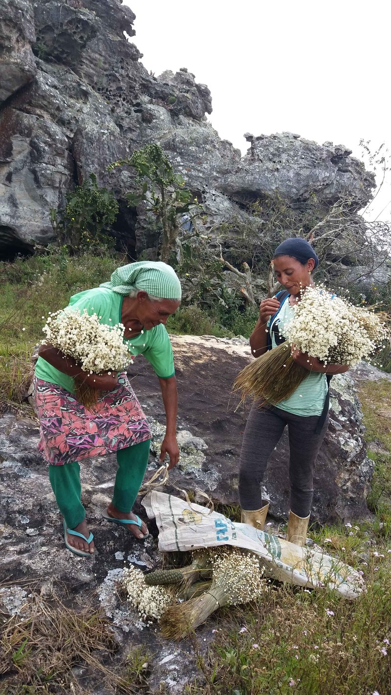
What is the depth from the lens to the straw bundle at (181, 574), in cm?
227.1
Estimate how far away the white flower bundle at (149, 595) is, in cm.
210.4
